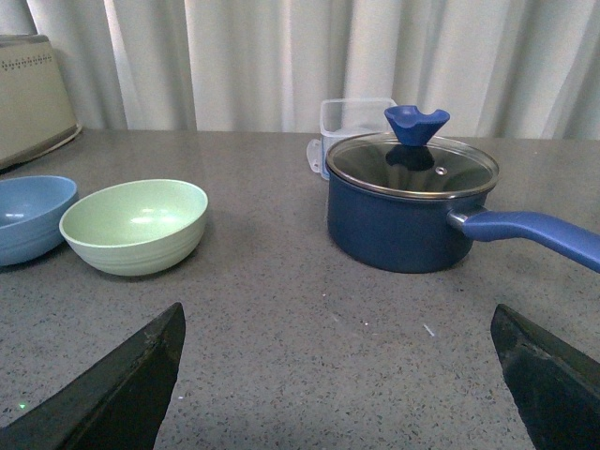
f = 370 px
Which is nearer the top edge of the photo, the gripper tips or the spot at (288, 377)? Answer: The gripper tips are closer to the top edge than the spot at (288, 377).
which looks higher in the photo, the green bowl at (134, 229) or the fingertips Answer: In the photo, the green bowl at (134, 229) appears higher than the fingertips.
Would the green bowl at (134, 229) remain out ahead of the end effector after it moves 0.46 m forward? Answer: No.
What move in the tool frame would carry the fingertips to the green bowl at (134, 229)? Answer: You'd move 0.20 m left, 0.14 m down and 0.29 m forward.
